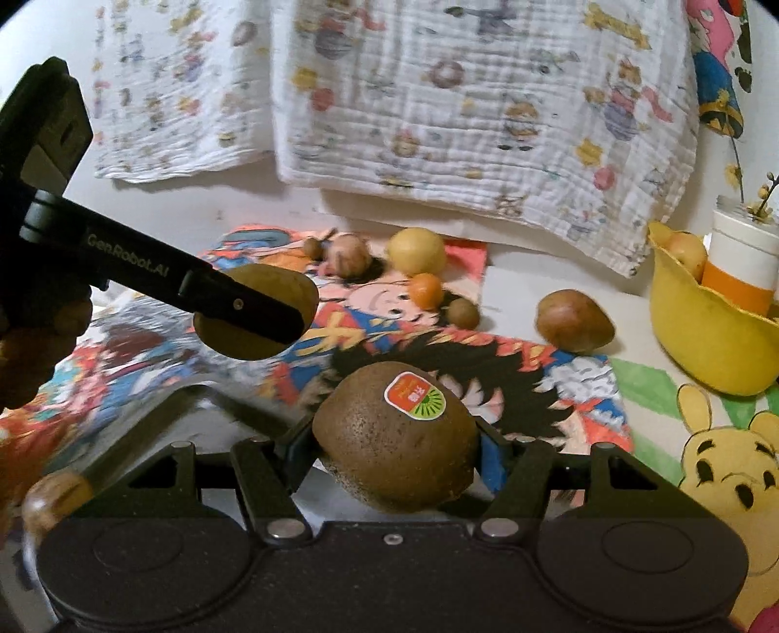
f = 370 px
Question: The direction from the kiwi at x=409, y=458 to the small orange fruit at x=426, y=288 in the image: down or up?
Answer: up

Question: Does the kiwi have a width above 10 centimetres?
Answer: No.

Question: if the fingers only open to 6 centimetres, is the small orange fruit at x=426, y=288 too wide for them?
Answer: No.

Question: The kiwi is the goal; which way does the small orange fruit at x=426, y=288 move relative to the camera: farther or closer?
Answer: closer

